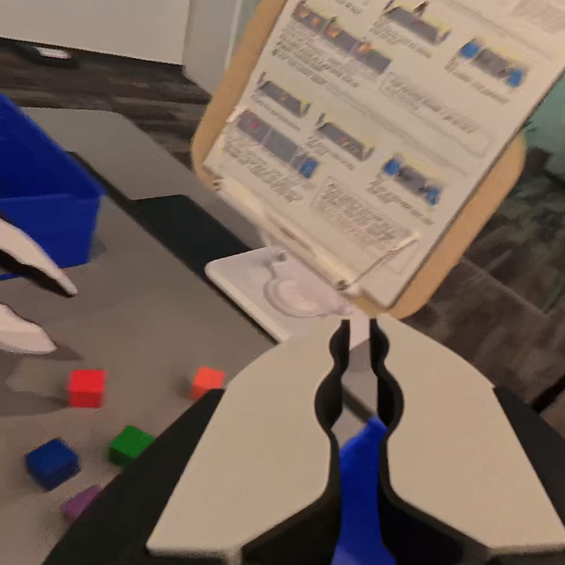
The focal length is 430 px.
(1) I want to know how far the point at <37, 211> is from the point at <284, 107>. Give it in centimeters.
Solution: about 27.1 centimetres
(2) I want to know how far the point at <312, 366> is from the point at <456, 98>. Give it in centimeters.
Solution: about 40.4 centimetres
(3) I want to know how far the point at <501, 330> is from the point at <314, 95>. Give it in centimeters.
Solution: about 212.4 centimetres
(4) What is the range offset of the point at <314, 95> behind the point at <456, 98>? Give it in centimeters.
Solution: about 7.3 centimetres
(5) Who is nearer to the camera, the point at <284, 107> or the point at <501, 330>?
Solution: the point at <284, 107>
(6) Tell me if the point at <37, 211> is beyond 20 centimetres from the camera.
Solution: yes
